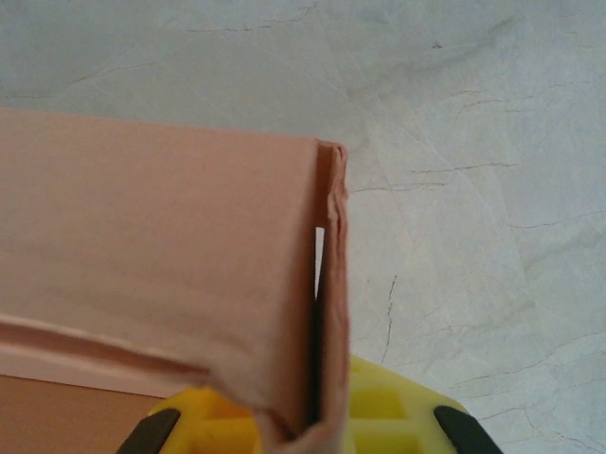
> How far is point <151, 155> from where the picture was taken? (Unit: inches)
The depth is 6 in.
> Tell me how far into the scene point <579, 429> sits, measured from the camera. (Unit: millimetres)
The depth is 237 mm.
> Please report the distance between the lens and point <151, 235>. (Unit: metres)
0.12 m, roughly.
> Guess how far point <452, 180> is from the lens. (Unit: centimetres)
That's 18 cm.
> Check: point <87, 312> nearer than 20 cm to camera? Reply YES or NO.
YES.
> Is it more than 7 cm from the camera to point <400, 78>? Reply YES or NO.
YES.
